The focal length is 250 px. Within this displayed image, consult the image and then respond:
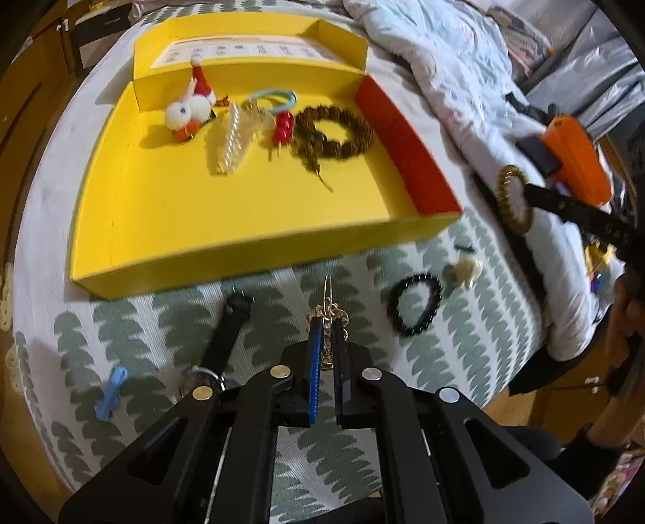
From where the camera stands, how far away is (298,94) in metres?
0.292

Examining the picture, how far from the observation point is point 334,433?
18.0 cm

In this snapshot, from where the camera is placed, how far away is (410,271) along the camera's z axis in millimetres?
240

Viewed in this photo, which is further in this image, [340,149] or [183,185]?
[340,149]

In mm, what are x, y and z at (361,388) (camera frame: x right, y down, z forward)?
(13, 42, 74)

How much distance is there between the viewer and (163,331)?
0.165 metres

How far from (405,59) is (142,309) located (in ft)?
2.155

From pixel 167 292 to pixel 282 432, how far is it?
14.9 cm

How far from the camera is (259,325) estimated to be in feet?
0.636

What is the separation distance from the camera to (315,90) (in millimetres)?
294

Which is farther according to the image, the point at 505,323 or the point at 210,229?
the point at 505,323

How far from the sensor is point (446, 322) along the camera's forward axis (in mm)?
245

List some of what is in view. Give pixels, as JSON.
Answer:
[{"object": "thin gold hair clip", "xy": [329, 300]}, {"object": "knobbly brown bead bracelet", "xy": [343, 133]}]

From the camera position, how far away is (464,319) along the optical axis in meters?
0.254

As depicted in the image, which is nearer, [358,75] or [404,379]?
[404,379]

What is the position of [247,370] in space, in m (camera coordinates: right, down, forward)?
(-0.061, 0.087, 0.181)

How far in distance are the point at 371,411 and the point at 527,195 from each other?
0.198 metres

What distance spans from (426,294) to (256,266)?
0.172 meters
